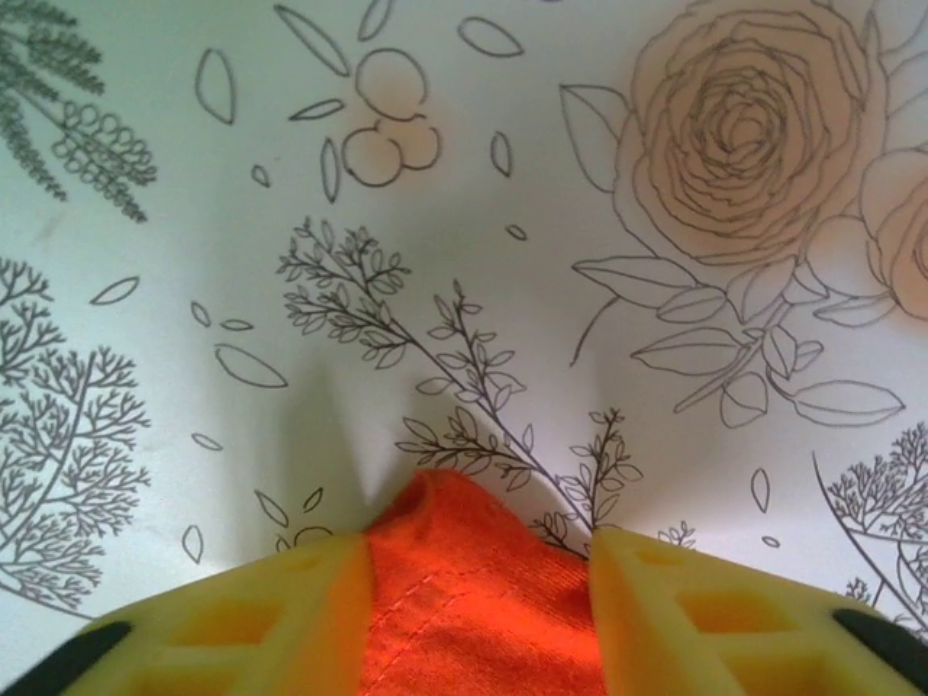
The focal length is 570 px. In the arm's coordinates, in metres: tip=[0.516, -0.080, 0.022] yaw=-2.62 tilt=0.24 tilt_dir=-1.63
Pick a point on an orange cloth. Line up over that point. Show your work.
Orange cloth: at (479, 616)
Spot straight below the gripper: (479, 555)
Error right in the image ~ 0.000 m
Error up in the image ~ -0.010 m
Image right, in the arm's axes = (cos(yaw), sin(yaw)) = (cos(-2.62), sin(-2.62)) = (-0.867, -0.498)
Image up, in the arm's axes = (-sin(yaw), cos(yaw)) = (0.498, -0.867)
Move = error right * image right + error up * image up = 0.000 * (-0.867, -0.498) + (-0.010) * (0.498, -0.867) = (-0.005, 0.009) m
Target = tip + move = (0.516, -0.080) + (-0.005, 0.009) = (0.511, -0.071) m
Distance to move = sqrt((-0.005)**2 + 0.009**2) = 0.010 m
Lined up already (within 0.02 m)? 0.010 < 0.02, so yes
